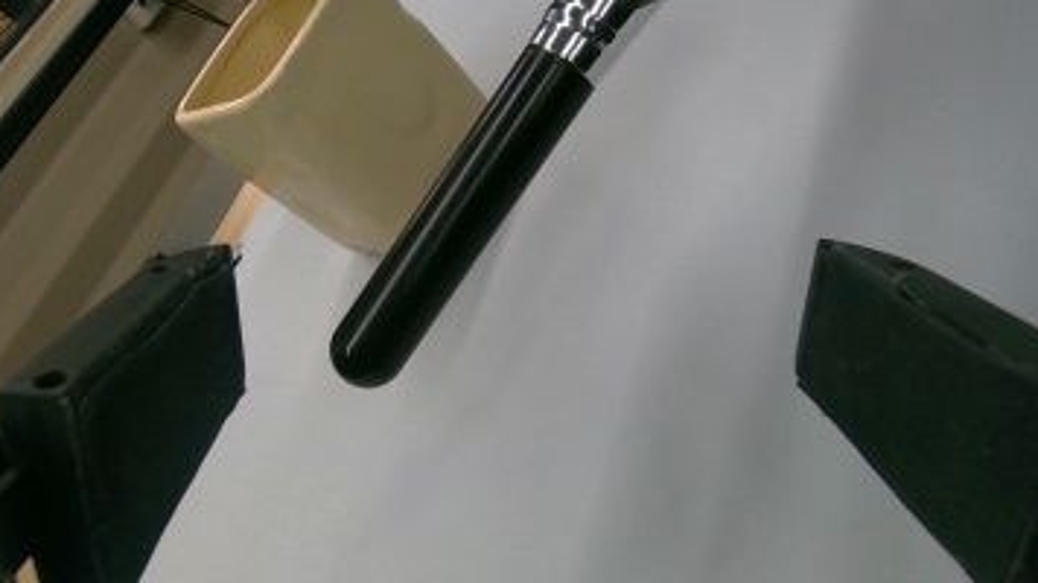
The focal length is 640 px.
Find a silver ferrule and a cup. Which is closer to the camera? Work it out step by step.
Silver ferrule: pixel (587, 13), depth ≈ 12.5 cm
Cup: pixel (333, 103), depth ≈ 22.7 cm
Comparison: 12.5 < 22.7
Closer to the camera: silver ferrule
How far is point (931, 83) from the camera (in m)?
0.188
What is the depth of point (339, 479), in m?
0.251
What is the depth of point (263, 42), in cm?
29.1
